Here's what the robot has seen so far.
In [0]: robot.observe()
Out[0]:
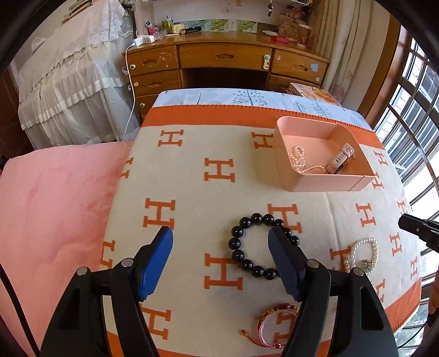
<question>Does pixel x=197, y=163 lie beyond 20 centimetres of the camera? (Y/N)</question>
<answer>Y.</answer>
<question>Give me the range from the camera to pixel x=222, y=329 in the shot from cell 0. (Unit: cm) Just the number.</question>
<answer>15</answer>
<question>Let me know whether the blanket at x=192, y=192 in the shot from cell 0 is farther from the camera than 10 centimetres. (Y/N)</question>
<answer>Y.</answer>
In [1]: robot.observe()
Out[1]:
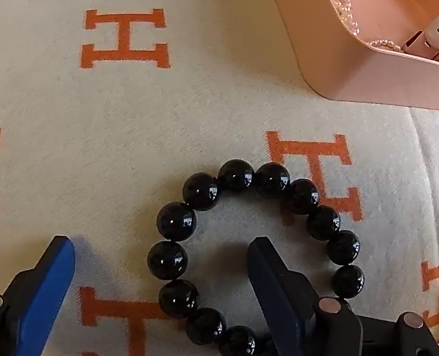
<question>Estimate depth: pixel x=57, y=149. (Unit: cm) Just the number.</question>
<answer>12</answer>
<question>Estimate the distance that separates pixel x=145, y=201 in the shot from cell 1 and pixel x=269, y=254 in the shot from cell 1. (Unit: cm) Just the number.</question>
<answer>6</answer>
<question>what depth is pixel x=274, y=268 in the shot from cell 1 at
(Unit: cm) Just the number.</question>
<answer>10</answer>
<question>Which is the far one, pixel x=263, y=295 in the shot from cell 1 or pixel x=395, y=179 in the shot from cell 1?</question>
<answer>pixel x=395, y=179 in the shot from cell 1</answer>
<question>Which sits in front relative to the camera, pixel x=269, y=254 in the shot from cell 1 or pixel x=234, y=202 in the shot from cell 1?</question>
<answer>pixel x=269, y=254 in the shot from cell 1</answer>
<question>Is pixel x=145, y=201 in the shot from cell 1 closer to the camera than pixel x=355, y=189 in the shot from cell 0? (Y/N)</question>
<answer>Y.</answer>
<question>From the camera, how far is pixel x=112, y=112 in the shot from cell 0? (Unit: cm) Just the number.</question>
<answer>87</answer>
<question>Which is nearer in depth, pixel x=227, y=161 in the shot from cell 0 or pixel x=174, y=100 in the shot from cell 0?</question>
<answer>pixel x=227, y=161 in the shot from cell 0</answer>
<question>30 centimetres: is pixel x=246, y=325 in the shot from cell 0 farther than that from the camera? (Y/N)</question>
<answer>N.</answer>
